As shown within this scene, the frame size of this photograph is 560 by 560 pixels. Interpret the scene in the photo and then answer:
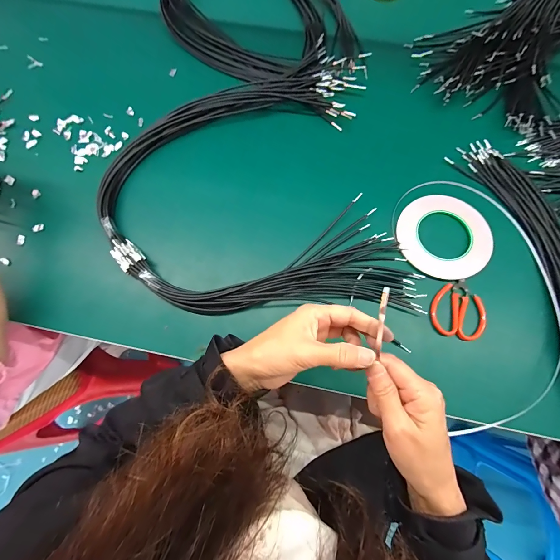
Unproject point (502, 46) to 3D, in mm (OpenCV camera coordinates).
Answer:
(361, -378, 475)

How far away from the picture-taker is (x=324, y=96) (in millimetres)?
484

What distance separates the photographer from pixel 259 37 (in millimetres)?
569

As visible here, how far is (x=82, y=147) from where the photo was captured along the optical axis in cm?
48.6

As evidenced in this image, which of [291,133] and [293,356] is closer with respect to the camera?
[293,356]

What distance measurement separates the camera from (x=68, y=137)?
0.496m

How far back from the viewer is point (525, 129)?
47.0cm

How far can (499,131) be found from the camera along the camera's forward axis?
0.481 m

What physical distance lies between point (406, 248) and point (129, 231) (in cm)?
40.8

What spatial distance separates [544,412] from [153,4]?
0.967 meters

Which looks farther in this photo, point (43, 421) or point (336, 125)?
point (43, 421)

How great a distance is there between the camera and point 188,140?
0.476m

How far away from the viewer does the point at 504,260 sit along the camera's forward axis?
0.415m

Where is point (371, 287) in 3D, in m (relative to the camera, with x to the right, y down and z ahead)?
(0.129, 0.011, 0.412)

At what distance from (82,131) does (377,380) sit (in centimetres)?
58.8

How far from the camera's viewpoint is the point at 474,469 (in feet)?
2.832

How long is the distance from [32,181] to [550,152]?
2.714 feet

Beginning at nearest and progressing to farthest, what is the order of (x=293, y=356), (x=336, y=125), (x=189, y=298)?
(x=293, y=356) → (x=189, y=298) → (x=336, y=125)

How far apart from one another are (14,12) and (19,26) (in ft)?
0.126

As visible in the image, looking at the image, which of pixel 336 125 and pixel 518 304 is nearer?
pixel 518 304

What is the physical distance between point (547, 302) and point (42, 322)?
712 millimetres

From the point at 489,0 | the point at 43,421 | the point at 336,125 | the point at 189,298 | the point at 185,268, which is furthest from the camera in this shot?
the point at 43,421

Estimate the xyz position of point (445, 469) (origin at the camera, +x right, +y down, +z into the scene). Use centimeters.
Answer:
(13.3, 15.3, 23.4)
